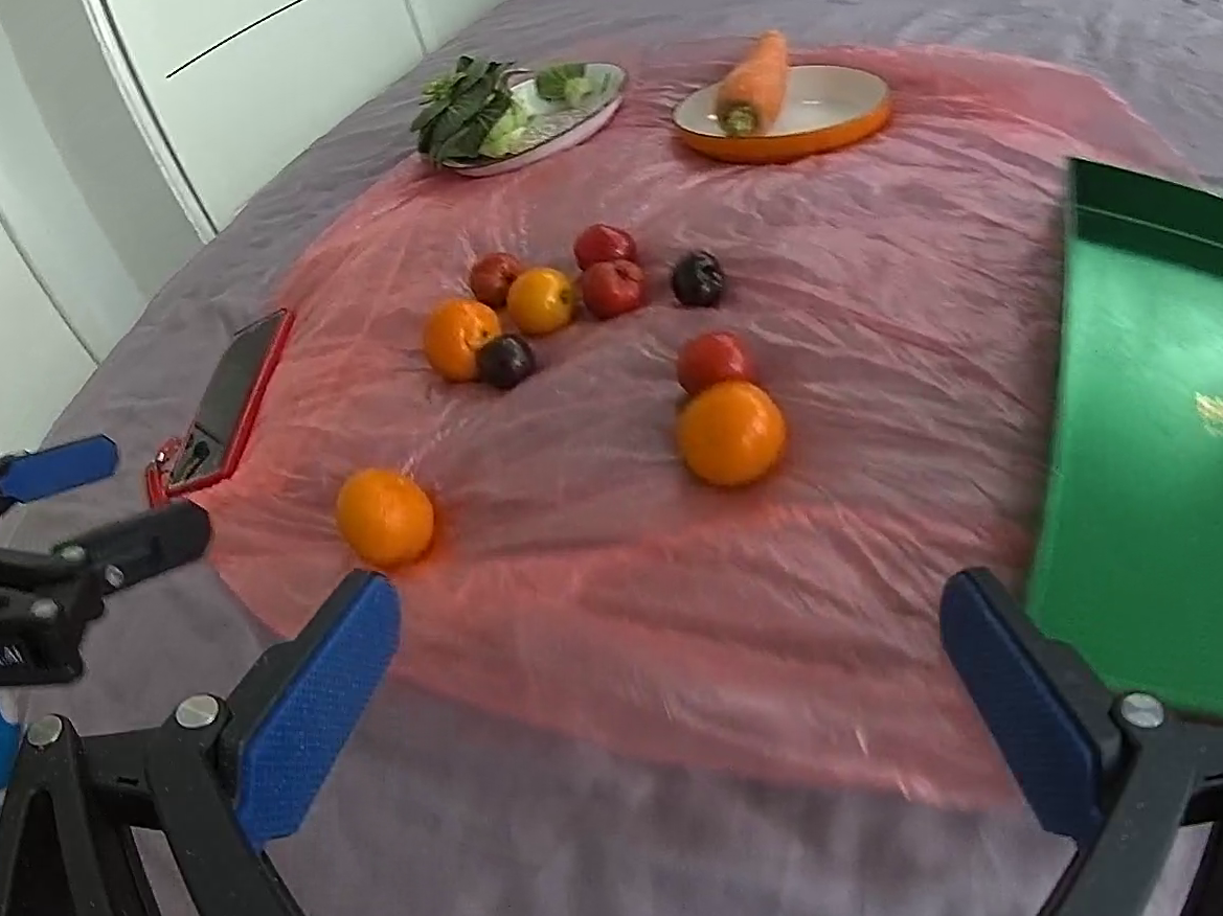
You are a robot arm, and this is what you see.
Using screen coordinates where y increases downward, is the dy needed to move a cursor from the separate red apple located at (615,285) to the orange located at (731,432) negative or positive?
Positive
Drag the green tray located at (1202,295) horizontally toward the nearest side edge of the frame. Which of its sides is at the back, left or right?
Left
